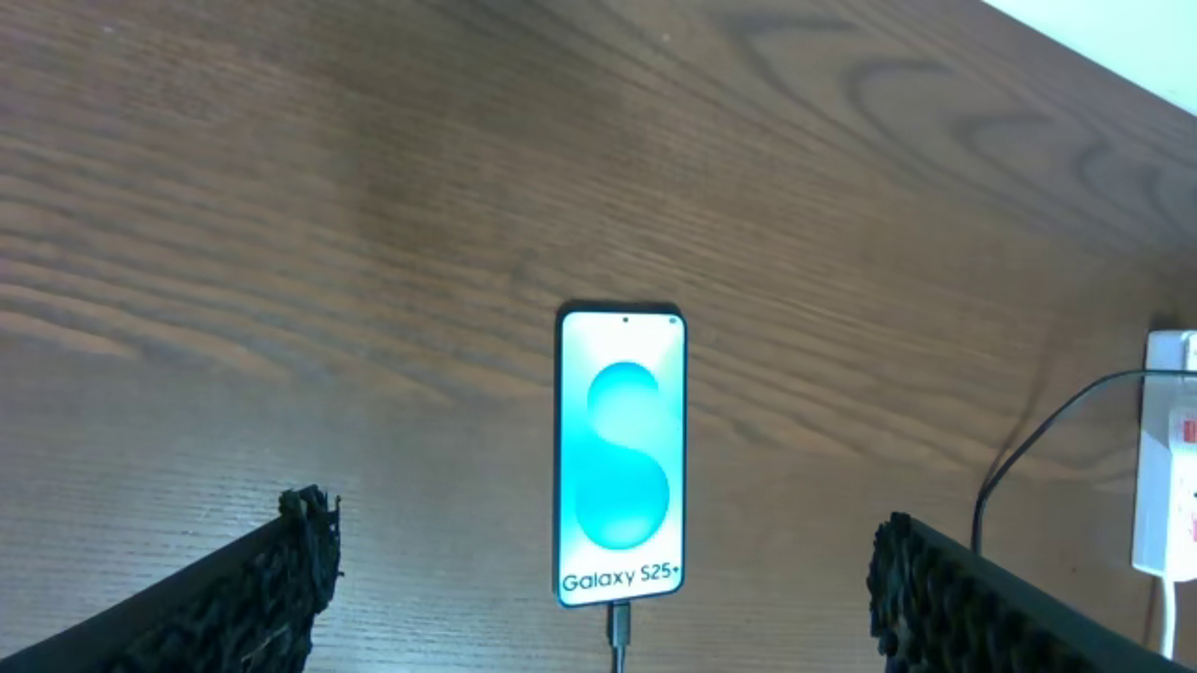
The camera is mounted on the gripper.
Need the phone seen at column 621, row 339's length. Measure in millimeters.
161 mm, roughly.
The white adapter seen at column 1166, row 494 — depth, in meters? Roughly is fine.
Approximately 0.49 m.
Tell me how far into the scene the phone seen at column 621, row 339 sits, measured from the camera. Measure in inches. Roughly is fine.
Its depth is about 13 in.
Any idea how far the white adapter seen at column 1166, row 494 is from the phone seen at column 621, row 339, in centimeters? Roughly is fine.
Just about 50 cm.
